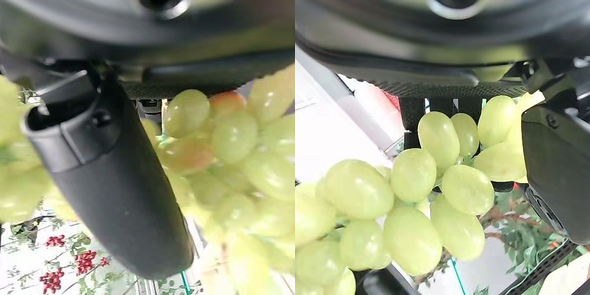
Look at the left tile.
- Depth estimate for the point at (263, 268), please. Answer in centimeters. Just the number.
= 8.7
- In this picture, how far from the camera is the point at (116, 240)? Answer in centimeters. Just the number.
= 6.9
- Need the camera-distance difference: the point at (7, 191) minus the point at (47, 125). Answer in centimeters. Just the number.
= 2.3
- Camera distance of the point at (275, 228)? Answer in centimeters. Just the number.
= 7.9
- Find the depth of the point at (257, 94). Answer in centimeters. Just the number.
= 8.1
